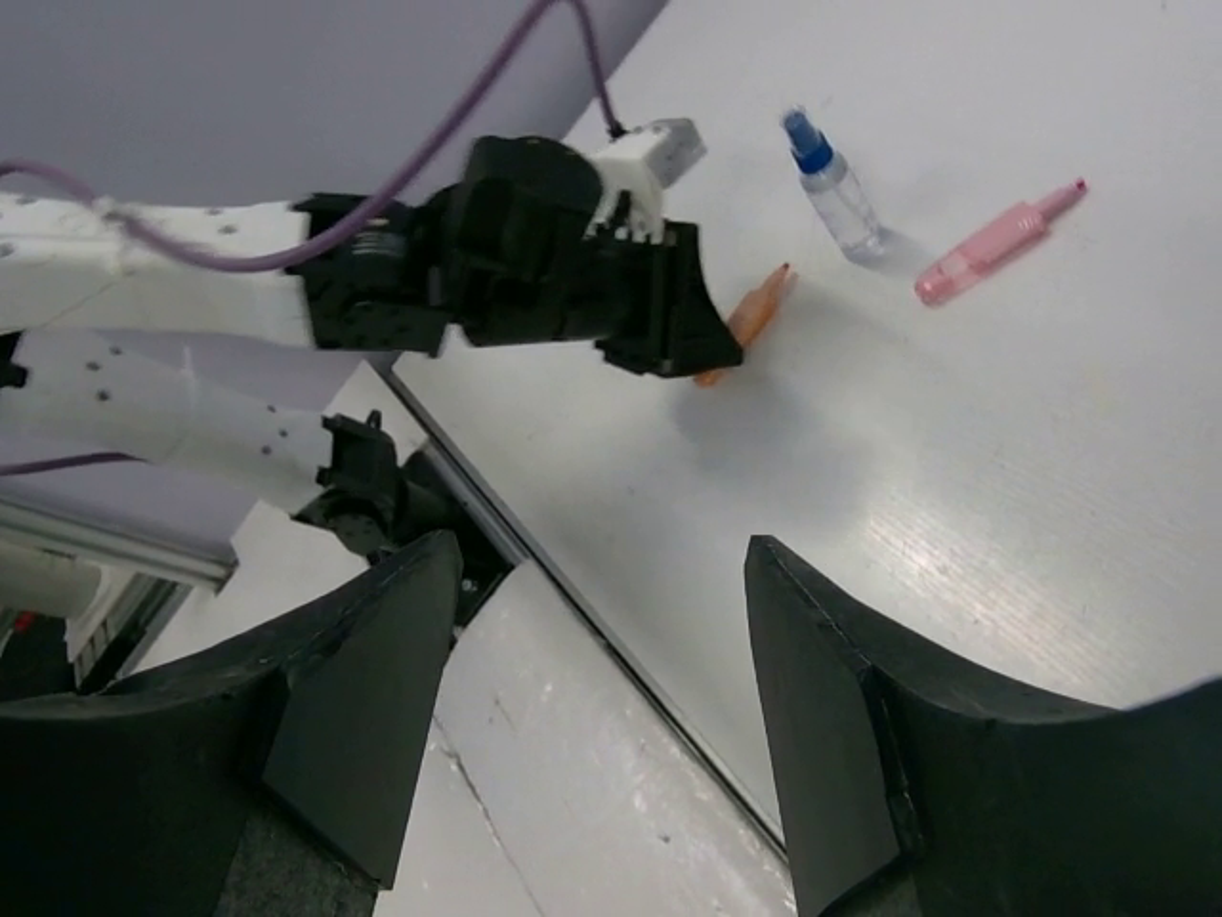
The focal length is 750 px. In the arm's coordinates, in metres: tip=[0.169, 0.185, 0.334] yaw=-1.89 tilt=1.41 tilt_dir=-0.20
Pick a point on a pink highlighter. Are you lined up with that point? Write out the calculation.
Pink highlighter: pixel (1020, 228)
Spot straight below the gripper: (973, 740)
Offset right in the picture ≈ 0.091 m
Offset up in the picture ≈ 0.291 m
Picture right, in the arm's axes = (cos(yaw), sin(yaw)) = (cos(-1.89), sin(-1.89)) = (-0.314, -0.949)
Picture up, in the arm's axes = (-sin(yaw), cos(yaw)) = (0.949, -0.314)
Move = offset right × picture right + offset up × picture up = 0.091 × (-0.314, -0.949) + 0.291 × (0.949, -0.314) = (0.248, -0.178) m
Target = tip + move = (0.169, 0.185) + (0.248, -0.178) = (0.417, 0.007) m
Length of the move = √(0.248² + (-0.178)²) = 0.305 m
Lined up (within 0.02 m)? 0.305 ≥ 0.02, so no
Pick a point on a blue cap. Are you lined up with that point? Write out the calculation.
Blue cap: pixel (812, 151)
Spot straight below the gripper: (973, 740)
Offset right in the picture ≈ -0.003 m
Offset up in the picture ≈ 0.327 m
Picture right, in the arm's axes = (cos(yaw), sin(yaw)) = (cos(-1.89), sin(-1.89)) = (-0.314, -0.949)
Picture up, in the arm's axes = (-sin(yaw), cos(yaw)) = (0.949, -0.314)
Move = offset right × picture right + offset up × picture up = -0.003 × (-0.314, -0.949) + 0.327 × (0.949, -0.314) = (0.311, -0.100) m
Target = tip + move = (0.169, 0.185) + (0.311, -0.100) = (0.480, 0.085) m
Length of the move = √(0.311² + (-0.100)²) = 0.327 m
Lined up (within 0.02 m)? 0.327 ≥ 0.02, so no
